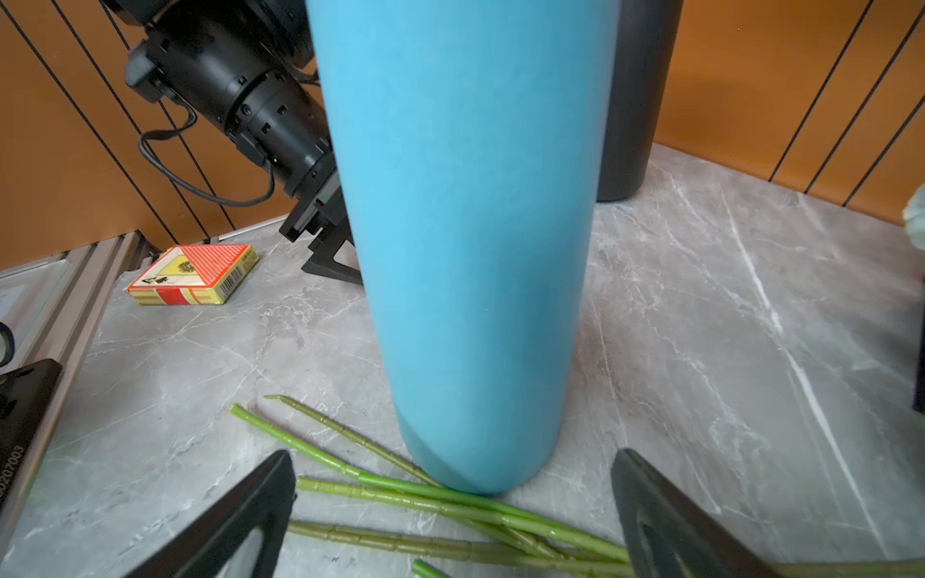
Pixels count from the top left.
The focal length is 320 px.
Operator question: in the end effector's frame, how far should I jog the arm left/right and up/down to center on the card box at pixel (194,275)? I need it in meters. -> 0.253 m to the left / 0.048 m down.
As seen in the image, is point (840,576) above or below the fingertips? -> Below.
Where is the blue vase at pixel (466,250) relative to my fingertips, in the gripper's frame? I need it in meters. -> 0.003 m to the right / 0.056 m up / 0.018 m forward.
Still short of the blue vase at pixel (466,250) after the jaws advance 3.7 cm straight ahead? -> Nope.
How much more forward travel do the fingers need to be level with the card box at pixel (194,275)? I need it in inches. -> 8.7 in.
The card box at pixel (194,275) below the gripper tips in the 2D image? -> Nope.
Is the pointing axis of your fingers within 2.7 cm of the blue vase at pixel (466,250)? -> Nope.
